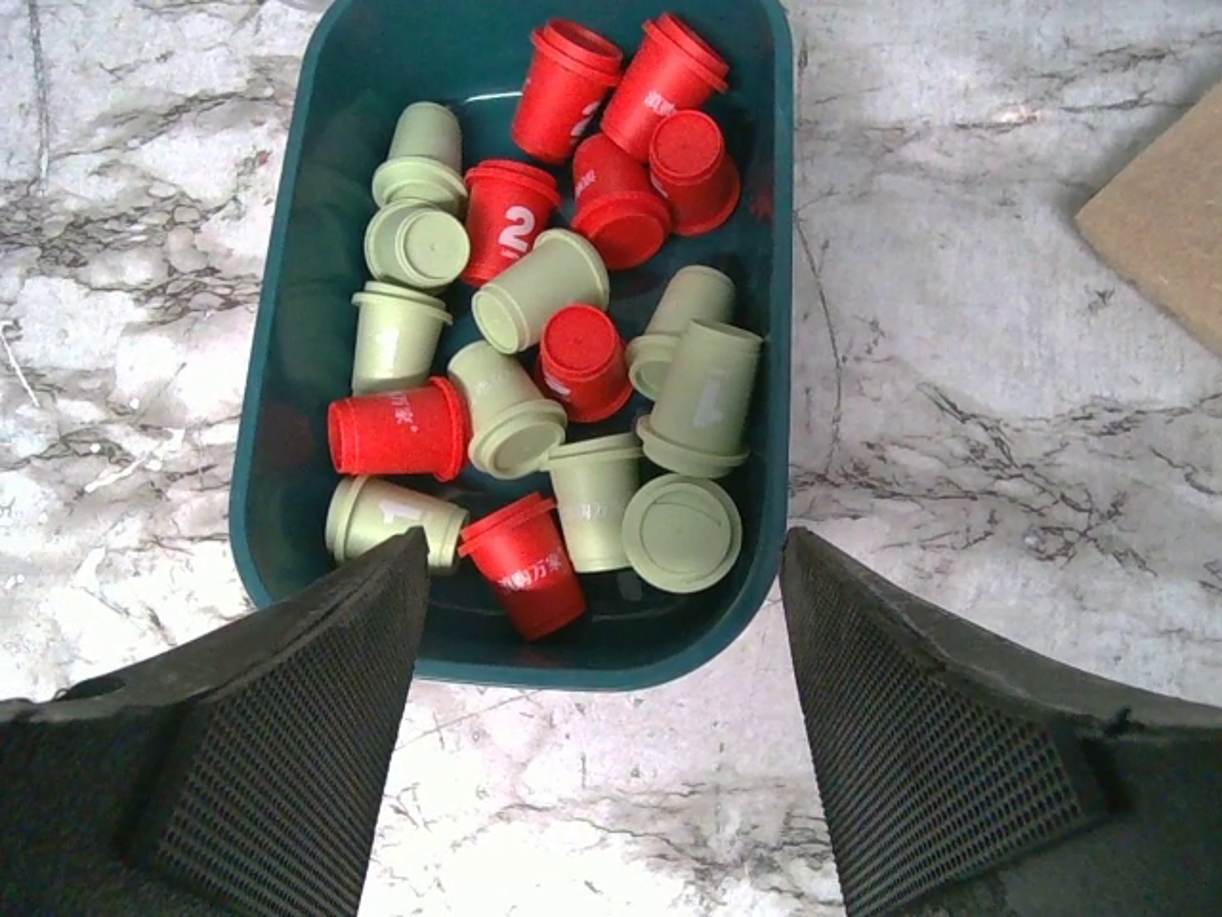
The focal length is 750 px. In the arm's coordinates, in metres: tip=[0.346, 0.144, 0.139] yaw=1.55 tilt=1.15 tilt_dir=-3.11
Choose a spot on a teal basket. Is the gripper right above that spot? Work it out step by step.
Teal basket: pixel (384, 56)
Spot straight below the gripper: (640, 602)
Gap right in the image ≈ -0.090 m
Gap up in the image ≈ 0.199 m
Image right, in the arm's axes = (cos(yaw), sin(yaw)) = (cos(1.55), sin(1.55)) = (0.021, 1.000)
Image up, in the arm's axes = (-sin(yaw), cos(yaw)) = (-1.000, 0.021)
Move = gap right × image right + gap up × image up = -0.090 × (0.021, 1.000) + 0.199 × (-1.000, 0.021) = (-0.201, -0.086) m
New position = tip + move = (0.346, 0.144) + (-0.201, -0.086) = (0.145, 0.058) m
Distance to move = √((-0.201)² + (-0.086)²) = 0.219 m
Lined up (within 0.02 m)? 0.219 ≥ 0.02, so no
